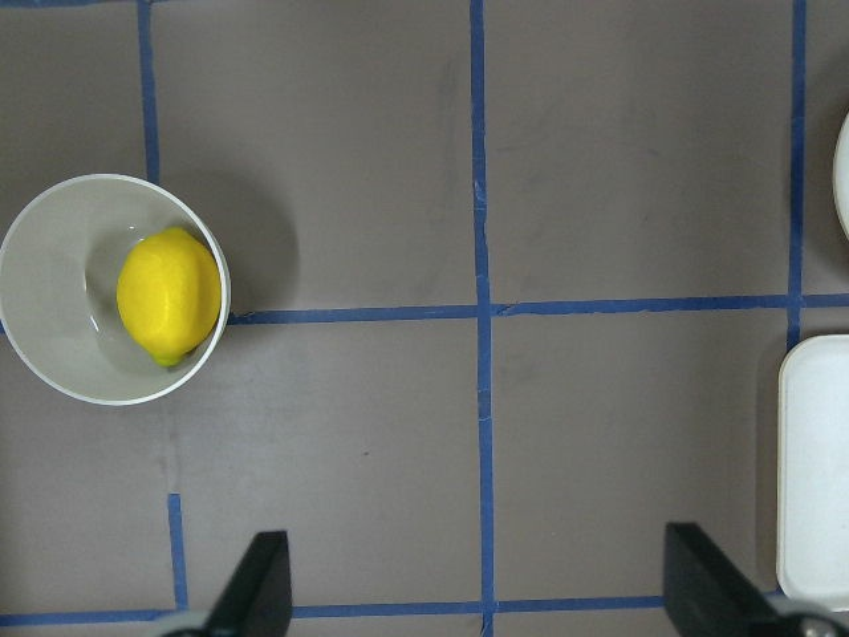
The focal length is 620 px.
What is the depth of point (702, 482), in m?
0.485
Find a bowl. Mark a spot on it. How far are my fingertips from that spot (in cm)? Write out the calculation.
Where the fingertips would meet: pixel (472, 540), depth: about 16.0 cm
Bowl: pixel (66, 246), depth: about 43.4 cm
Forward = object depth - fingertip depth = 43.4 - 16.0 = 27.4 cm
Right of the fingertips: about -26.6 cm
Down from the fingertips: about -10.9 cm
Distance = sqrt(forward^2 + right^2 + down^2) = sqrt(27.4^2 + (-26.6)^2 + (-10.9)^2) = 39.7 cm
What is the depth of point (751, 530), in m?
0.488
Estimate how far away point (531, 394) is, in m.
0.478
